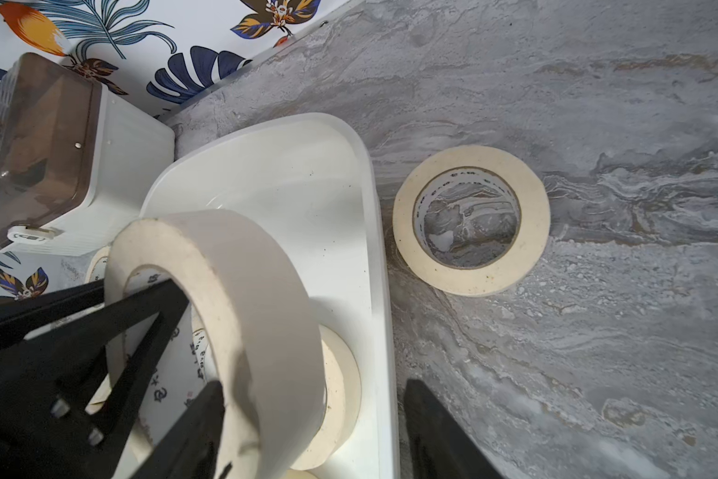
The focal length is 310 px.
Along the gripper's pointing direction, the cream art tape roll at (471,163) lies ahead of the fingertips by 0.19 meters.
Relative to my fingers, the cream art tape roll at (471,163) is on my right.
